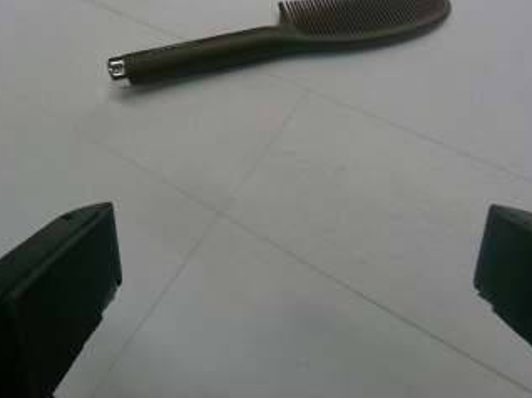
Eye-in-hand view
The estimated width of the handle at (189,59) is 2 cm.
The estimated length of the handle at (189,59) is 11 cm.
From where the picture was taken, the ridged blade at (323,15) is about 23 cm away.
The direct distance between the handle at (189,59) and the ridged blade at (323,15) works out to 9 cm.
The handle at (189,59) lies at roughly 22 cm from the camera.
